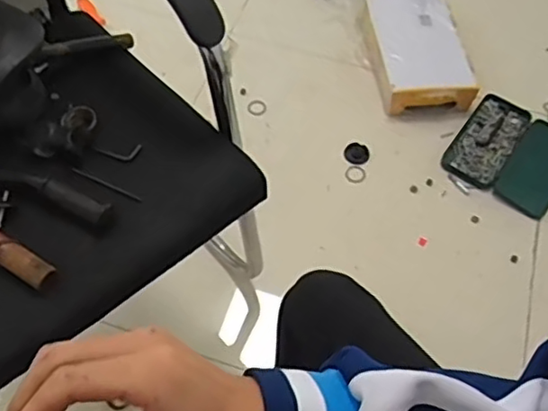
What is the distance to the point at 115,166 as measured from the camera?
0.77 meters

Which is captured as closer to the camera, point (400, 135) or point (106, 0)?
point (400, 135)

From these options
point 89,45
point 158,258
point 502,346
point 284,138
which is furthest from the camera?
point 284,138

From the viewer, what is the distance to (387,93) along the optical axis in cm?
143.5

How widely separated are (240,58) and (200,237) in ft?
2.70

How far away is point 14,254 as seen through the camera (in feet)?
2.21

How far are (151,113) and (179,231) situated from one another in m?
0.17

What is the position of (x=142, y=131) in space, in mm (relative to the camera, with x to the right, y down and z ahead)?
(-169, -95, 794)

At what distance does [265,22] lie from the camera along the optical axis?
1.54 m

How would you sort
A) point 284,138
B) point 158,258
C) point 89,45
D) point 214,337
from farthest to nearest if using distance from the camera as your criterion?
point 214,337
point 284,138
point 89,45
point 158,258

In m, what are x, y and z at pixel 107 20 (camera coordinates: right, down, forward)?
(-0.429, -0.477, 1.589)

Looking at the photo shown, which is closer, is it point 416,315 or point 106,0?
point 416,315

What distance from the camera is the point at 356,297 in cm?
68.6

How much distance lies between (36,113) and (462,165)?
0.90 metres

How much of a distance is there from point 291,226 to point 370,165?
231 millimetres

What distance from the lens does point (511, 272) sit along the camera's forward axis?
1.24 m

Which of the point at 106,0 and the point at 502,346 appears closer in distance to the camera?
the point at 502,346

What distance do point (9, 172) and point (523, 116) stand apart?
1.12 metres

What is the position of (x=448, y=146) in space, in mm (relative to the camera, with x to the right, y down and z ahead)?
(390, -133, 1386)

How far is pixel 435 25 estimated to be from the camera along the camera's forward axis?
148.3cm

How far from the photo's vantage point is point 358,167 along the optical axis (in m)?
1.34

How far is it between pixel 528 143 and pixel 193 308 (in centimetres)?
86.8

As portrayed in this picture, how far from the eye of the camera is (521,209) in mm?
1312
